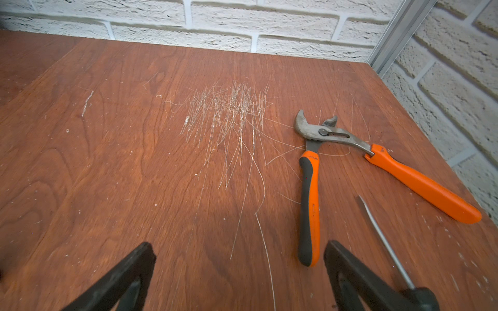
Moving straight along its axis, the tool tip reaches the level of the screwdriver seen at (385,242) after 4.6 centimeters.
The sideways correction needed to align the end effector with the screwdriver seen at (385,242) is 12.9 centimeters right.
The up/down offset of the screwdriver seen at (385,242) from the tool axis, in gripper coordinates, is 5.0 centimeters down.
